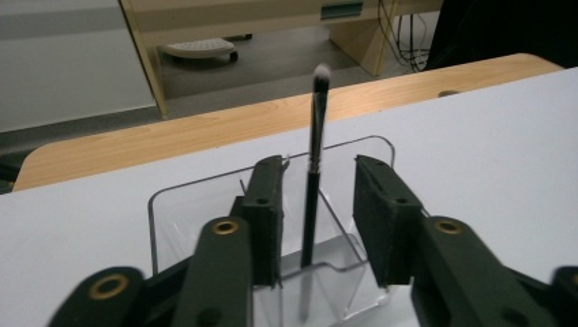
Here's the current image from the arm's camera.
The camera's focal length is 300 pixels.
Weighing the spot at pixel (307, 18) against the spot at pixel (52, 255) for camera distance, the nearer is the spot at pixel (52, 255).
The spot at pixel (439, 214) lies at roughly 25 cm from the camera.
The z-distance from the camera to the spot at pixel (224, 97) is 150 cm.
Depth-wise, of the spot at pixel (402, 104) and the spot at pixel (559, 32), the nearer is the spot at pixel (402, 104).
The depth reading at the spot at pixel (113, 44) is 110 cm.
